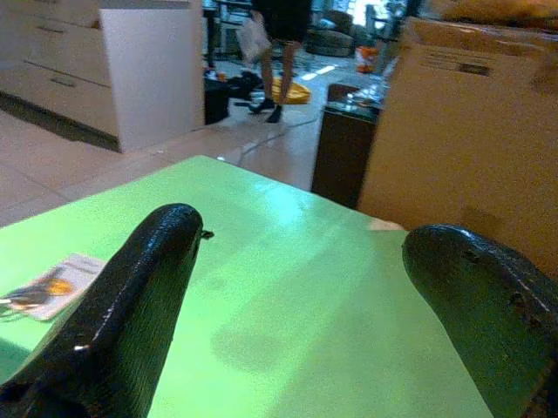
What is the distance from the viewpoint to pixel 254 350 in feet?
0.961

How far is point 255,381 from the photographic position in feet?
0.884

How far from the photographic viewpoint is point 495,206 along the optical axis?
0.444m

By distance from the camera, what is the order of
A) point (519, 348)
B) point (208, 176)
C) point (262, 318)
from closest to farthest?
point (519, 348), point (262, 318), point (208, 176)

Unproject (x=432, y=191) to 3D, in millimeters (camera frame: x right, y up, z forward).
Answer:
(207, 19, 479)

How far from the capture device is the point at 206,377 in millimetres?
267

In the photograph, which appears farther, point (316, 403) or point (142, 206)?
point (142, 206)

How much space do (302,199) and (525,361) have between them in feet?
1.518

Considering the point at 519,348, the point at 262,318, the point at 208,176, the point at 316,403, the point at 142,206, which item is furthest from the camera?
the point at 208,176

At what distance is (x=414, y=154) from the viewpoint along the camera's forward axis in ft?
1.557

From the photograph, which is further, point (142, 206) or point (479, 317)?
point (142, 206)

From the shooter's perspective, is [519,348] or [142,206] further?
[142,206]

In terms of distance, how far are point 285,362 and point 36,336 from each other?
0.650 ft

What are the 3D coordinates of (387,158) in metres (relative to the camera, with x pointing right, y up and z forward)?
(0.152, 0.066, 0.497)

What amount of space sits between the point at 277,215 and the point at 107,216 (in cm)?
21.5

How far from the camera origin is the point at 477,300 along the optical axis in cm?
7.6

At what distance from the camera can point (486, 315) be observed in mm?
73

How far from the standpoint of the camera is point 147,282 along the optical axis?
0.067m

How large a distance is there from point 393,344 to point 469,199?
0.792 feet

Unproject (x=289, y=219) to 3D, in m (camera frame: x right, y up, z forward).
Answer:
(0.013, -0.019, 0.477)

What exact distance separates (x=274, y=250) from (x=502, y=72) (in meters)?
0.322

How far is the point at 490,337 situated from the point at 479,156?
0.422 meters

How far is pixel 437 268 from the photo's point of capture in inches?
3.53
